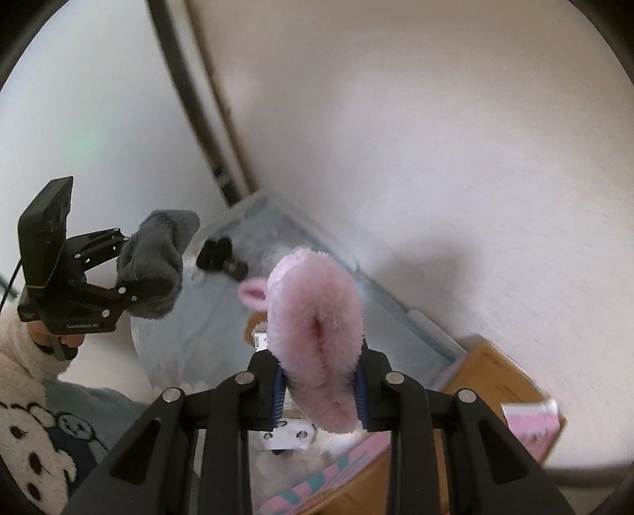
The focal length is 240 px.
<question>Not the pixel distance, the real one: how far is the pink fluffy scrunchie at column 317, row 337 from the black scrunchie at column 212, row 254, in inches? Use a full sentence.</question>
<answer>The pink fluffy scrunchie at column 317, row 337 and the black scrunchie at column 212, row 254 sit about 13.6 inches from each other.</answer>
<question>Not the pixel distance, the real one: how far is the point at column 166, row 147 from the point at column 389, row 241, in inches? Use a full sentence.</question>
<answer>The point at column 166, row 147 and the point at column 389, row 241 sit about 15.8 inches from each other.</answer>
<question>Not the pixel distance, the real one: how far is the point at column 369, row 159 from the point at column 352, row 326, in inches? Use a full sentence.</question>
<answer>The point at column 369, row 159 and the point at column 352, row 326 sit about 7.0 inches from each other.</answer>
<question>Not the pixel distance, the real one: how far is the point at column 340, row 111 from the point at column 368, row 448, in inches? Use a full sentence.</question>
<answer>The point at column 340, row 111 and the point at column 368, row 448 sit about 12.6 inches from each other.</answer>
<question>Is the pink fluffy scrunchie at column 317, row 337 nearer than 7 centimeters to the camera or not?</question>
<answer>no</answer>
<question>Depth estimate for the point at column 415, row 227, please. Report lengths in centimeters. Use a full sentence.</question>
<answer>The estimated depth of the point at column 415, row 227 from the camera is 21.4 centimeters.</answer>
